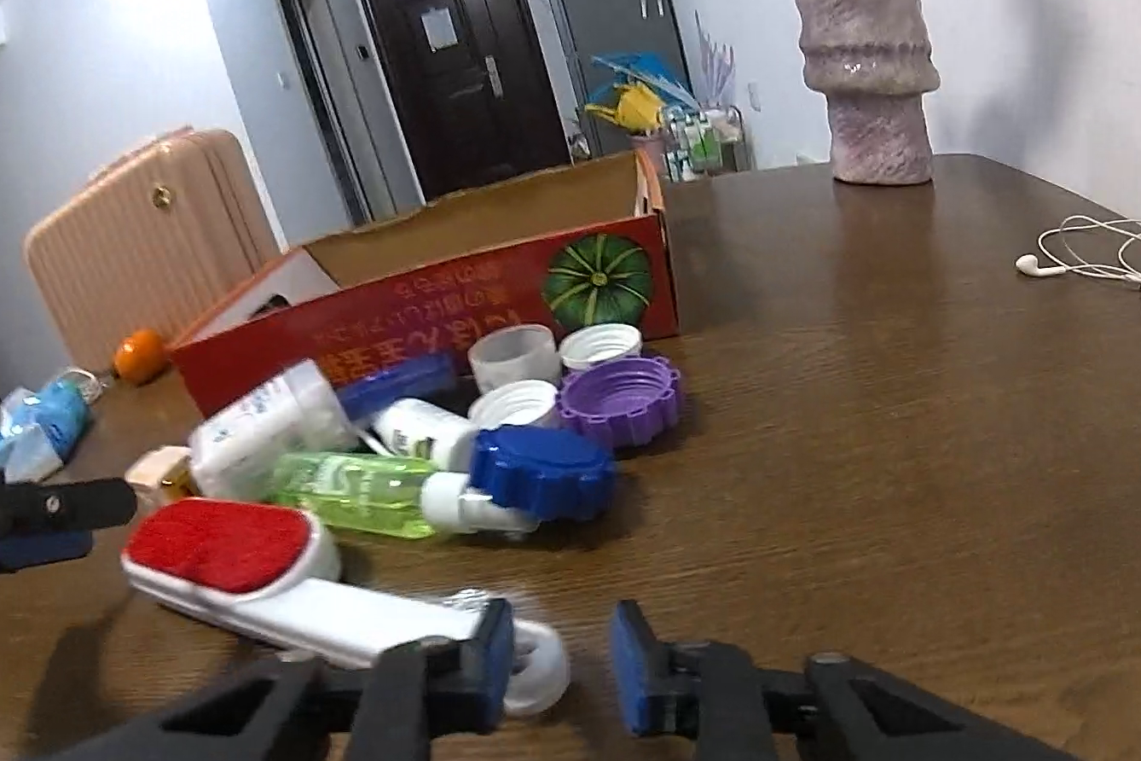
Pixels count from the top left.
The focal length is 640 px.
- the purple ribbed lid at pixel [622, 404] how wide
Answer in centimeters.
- Just about 5 cm.
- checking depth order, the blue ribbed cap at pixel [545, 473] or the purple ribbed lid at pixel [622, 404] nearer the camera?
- Looks like the blue ribbed cap.
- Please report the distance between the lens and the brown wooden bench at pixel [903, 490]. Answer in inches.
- Roughly 8 in.
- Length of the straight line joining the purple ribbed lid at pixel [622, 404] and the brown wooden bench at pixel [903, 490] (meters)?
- Estimated: 0.12 m.
